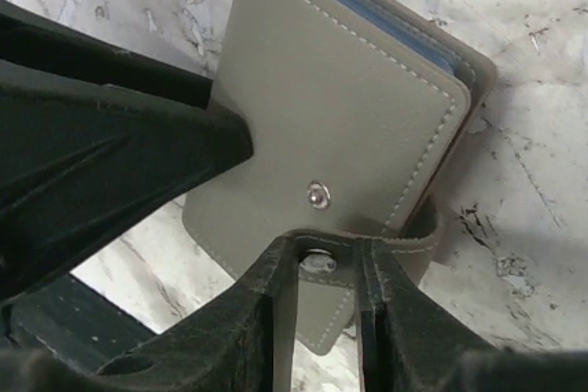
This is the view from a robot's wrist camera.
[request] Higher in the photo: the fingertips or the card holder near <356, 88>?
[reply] the card holder near <356, 88>
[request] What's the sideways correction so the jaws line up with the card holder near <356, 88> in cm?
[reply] right 0.8 cm
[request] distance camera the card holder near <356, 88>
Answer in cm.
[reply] around 14.8 cm
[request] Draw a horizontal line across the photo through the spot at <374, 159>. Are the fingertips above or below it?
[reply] below
